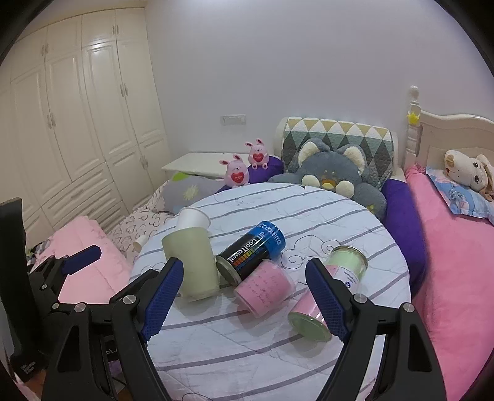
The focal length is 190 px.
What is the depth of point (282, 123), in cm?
110.0
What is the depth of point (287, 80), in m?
1.005
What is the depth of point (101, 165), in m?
1.387
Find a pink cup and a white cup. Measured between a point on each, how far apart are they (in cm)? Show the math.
Pink cup: pixel (266, 287), depth ≈ 23.6 cm
White cup: pixel (191, 217), depth ≈ 37.4 cm
Offset across the image ≈ 16.1 cm
Depth offset = 37.4 − 23.6 = 13.8 cm
Distance = √(offset across the image² + depth offset²) = √(16.1² + 13.8²) = 21.2 cm
